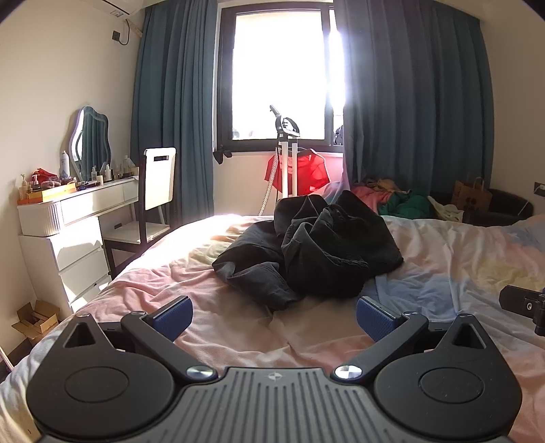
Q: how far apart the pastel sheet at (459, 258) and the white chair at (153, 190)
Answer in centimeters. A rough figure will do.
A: Roughly 156 cm.
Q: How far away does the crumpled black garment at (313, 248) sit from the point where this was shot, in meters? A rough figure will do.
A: Roughly 0.49 m.
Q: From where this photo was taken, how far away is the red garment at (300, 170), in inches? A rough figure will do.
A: Roughly 61 in.
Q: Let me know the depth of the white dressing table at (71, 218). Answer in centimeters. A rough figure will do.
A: Roughly 96 cm.
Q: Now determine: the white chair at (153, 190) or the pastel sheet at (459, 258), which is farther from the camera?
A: The white chair.
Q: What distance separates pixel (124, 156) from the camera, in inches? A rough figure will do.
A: Roughly 66 in.
